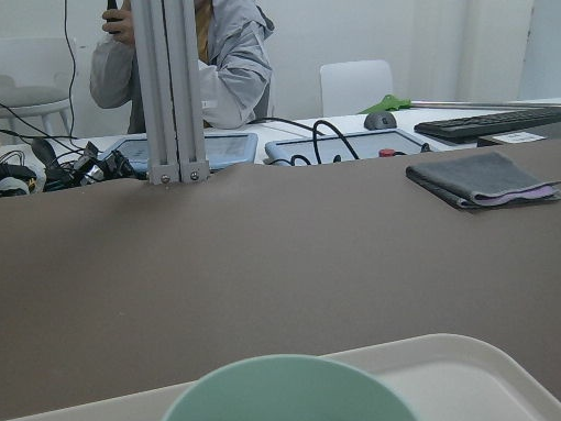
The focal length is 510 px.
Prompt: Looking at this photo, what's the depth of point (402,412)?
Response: About 16.6 centimeters from the camera.

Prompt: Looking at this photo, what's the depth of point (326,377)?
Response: About 18.4 centimeters from the camera.

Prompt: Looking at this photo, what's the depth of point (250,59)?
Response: About 130.1 centimeters from the camera.

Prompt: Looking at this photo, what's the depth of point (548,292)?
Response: About 36.5 centimeters from the camera.

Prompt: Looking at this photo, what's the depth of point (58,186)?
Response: About 77.4 centimeters from the camera.

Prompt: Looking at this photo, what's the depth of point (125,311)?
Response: About 35.3 centimeters from the camera.

